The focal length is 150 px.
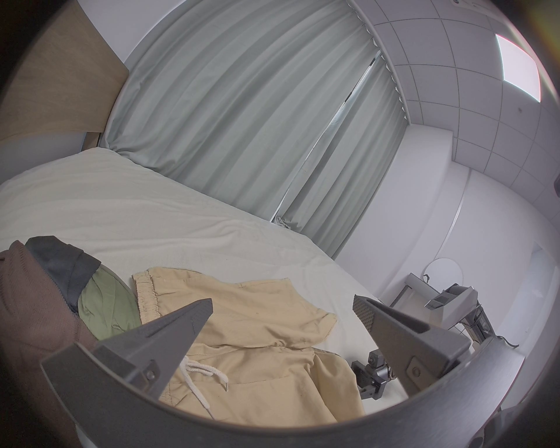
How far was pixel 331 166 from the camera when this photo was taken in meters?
1.38

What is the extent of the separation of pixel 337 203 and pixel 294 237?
80.7cm

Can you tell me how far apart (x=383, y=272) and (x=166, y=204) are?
2372 mm

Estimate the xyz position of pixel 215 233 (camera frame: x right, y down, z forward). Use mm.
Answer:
(-248, 36, 559)

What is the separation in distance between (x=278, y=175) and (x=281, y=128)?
374 millimetres

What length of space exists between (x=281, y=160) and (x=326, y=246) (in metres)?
1.26

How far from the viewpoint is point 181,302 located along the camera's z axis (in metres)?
0.20

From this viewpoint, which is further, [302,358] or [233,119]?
[233,119]

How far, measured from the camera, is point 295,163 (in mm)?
1231

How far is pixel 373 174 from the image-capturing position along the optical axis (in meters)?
1.80

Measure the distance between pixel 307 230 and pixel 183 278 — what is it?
62.46 inches

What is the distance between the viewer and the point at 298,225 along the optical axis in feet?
5.16

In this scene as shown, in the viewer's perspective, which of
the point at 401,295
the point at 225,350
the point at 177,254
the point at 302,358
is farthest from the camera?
the point at 401,295

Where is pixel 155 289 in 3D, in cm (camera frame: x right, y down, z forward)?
(-20.0, 10.4, 18.9)

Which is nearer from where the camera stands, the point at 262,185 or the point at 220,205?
the point at 220,205

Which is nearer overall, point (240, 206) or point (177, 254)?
point (177, 254)

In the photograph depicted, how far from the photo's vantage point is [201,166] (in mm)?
914

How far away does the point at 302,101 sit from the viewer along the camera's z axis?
995 millimetres

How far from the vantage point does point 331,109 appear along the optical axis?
3.705ft

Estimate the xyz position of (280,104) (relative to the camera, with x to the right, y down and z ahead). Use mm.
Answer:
(5, -875, 930)

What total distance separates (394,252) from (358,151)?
1.39 metres

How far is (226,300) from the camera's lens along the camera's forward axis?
11.41 inches

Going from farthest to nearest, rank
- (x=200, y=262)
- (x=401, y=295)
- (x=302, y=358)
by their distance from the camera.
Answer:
(x=401, y=295) > (x=200, y=262) > (x=302, y=358)
